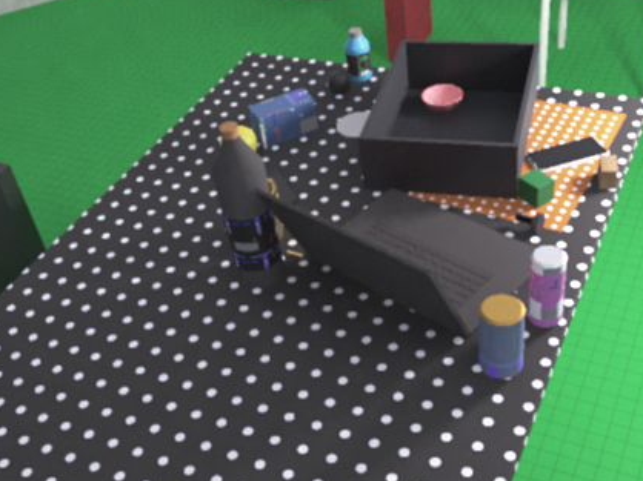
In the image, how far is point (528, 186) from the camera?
5.303ft

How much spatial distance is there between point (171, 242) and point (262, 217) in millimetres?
298

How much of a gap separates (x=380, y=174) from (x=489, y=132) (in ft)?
0.946

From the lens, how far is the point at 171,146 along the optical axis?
6.420ft

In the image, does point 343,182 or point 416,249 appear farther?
point 343,182

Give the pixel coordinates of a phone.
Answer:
(566,154)

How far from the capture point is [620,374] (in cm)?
218.8

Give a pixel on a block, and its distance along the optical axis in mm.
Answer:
(608, 172), 1621 mm

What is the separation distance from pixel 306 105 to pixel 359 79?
0.795 ft

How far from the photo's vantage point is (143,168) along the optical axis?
190.2 centimetres

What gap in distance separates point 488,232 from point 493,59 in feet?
1.702

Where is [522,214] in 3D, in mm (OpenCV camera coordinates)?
(365, -48, 1578)

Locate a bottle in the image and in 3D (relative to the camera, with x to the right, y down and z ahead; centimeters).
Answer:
(246, 211), at (-12.4, -4.9, 144.0)

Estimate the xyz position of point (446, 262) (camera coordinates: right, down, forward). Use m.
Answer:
(0.221, 0.038, 1.521)

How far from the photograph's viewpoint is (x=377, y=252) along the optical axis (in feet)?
4.190

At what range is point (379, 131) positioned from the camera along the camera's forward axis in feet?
5.843

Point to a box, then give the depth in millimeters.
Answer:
(283, 117), 1878 millimeters

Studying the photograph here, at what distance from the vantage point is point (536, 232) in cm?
155.6

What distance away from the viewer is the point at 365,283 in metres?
1.508
